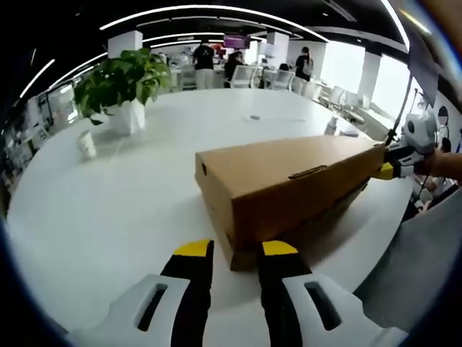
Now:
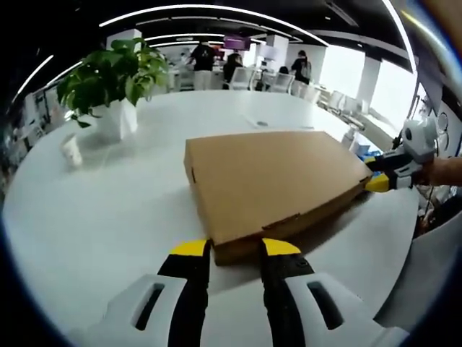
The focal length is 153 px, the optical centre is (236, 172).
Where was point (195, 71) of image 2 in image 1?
[197, 70]
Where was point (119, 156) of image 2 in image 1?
[131, 147]
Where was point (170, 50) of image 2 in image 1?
[171, 49]
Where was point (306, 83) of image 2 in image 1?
[307, 80]
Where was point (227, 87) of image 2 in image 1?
[229, 85]
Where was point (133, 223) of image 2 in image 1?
[144, 195]
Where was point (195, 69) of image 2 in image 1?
[197, 68]
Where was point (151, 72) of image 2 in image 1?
[156, 76]
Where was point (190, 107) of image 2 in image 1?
[191, 105]
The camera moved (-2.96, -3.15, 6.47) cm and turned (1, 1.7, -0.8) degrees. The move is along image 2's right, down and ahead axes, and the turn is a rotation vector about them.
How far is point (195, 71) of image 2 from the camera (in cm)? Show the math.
In image 1: (197, 70)
Lens distortion: too large to triangulate
Depth by eye ≈ 224.8 cm
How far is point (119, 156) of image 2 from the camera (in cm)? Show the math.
In image 1: (131, 147)
Lens distortion: too large to triangulate
Depth by eye ≈ 30.4 cm
